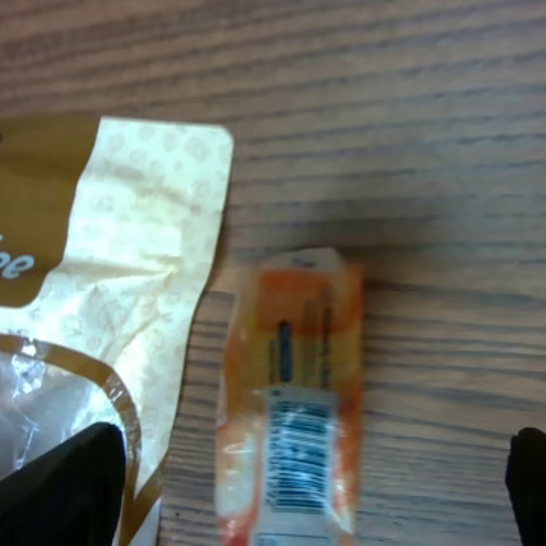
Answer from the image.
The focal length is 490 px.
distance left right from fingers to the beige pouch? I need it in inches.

3.0 inches to the left

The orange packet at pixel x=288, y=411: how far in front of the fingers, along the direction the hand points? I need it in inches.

About 0.4 inches

